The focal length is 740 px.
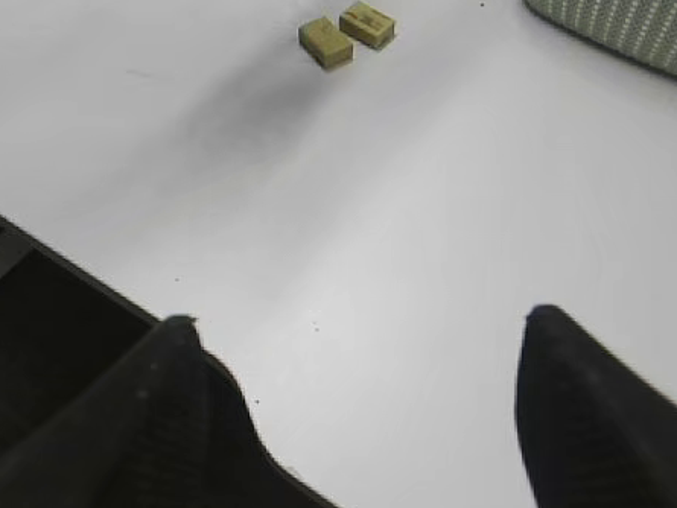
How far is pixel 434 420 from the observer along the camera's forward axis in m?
0.347

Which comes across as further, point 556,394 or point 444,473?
point 444,473

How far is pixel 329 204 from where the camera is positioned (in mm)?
412

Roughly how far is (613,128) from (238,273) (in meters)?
0.241

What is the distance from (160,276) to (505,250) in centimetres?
18.1

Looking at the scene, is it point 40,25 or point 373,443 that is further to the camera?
point 40,25

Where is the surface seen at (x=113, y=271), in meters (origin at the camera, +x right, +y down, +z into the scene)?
(-0.115, 0.009, 0.390)

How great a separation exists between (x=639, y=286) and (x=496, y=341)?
0.276 ft

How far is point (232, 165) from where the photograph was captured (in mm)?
426

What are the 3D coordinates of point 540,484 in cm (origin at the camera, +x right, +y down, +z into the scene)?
(3.0, 3.4, 11.1)

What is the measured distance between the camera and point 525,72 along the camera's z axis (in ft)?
1.535

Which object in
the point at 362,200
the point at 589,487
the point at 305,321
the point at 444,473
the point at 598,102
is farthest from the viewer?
the point at 598,102

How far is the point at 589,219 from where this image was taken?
40.6cm

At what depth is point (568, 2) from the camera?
465 millimetres

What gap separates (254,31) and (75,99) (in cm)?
12.0

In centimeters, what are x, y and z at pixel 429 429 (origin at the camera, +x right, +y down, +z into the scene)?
(4.2, 8.0, 34.5)

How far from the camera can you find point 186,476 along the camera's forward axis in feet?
0.362

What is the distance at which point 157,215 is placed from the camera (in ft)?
1.339

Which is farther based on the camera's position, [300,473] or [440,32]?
[440,32]

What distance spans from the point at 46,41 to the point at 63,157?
98 mm

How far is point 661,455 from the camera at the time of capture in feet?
0.256

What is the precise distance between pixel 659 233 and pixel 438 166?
0.126 meters

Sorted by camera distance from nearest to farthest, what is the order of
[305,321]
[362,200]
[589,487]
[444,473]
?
[589,487], [444,473], [305,321], [362,200]
